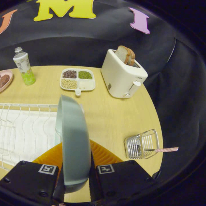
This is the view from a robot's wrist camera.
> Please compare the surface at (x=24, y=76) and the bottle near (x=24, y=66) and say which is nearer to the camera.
The bottle near (x=24, y=66).
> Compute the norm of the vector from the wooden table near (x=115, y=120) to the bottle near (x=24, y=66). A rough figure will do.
17in.
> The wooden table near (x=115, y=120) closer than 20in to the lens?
Yep.
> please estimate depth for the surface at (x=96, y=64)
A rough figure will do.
23in.
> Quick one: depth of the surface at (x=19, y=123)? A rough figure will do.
9in.
